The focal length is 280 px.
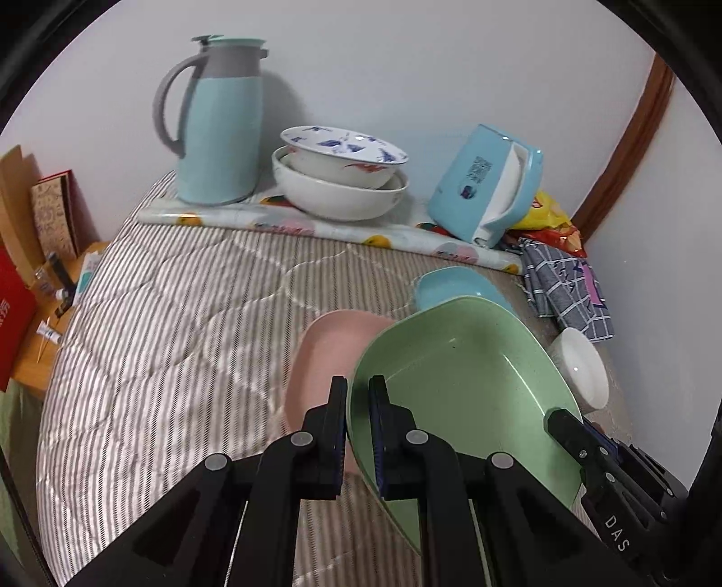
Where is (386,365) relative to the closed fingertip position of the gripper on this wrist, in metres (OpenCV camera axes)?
(0.014, -0.010, 0.001)

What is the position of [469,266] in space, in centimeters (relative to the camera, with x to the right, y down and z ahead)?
(17.6, -7.3, 40.4)

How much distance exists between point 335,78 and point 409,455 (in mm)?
482

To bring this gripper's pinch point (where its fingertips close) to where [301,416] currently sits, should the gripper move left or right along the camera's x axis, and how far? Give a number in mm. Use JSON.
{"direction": "left", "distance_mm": 43}

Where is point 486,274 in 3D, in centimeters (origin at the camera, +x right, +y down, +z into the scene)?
(20.6, -6.2, 40.5)

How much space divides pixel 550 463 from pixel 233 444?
0.22m

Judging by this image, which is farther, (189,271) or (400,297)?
(400,297)

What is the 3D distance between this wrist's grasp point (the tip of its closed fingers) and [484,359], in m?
0.09

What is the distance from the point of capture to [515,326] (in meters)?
0.16

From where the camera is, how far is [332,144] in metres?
0.39

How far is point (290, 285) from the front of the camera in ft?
0.94

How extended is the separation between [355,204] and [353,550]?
34.4 cm

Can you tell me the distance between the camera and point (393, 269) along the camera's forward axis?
1.136 ft

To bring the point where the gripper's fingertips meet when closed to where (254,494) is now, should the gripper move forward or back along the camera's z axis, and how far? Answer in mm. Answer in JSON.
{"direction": "back", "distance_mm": 77}

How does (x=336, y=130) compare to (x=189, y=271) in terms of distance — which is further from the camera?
(x=336, y=130)

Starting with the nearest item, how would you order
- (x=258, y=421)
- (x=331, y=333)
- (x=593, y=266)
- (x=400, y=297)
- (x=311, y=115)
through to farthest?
(x=258, y=421) → (x=331, y=333) → (x=400, y=297) → (x=311, y=115) → (x=593, y=266)

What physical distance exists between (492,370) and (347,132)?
1.373 ft

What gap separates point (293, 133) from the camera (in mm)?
337

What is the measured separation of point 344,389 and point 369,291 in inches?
8.52

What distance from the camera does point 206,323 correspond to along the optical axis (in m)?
0.23

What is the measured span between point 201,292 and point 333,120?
1.137 ft

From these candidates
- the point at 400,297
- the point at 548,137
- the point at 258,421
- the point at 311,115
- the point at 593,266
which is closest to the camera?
the point at 258,421

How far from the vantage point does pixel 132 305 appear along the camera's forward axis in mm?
215

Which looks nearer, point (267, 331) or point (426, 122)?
point (267, 331)

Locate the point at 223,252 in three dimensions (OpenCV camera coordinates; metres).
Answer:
(-0.155, -0.070, 0.289)

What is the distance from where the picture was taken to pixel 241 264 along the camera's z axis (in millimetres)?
286

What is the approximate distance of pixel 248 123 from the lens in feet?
0.89
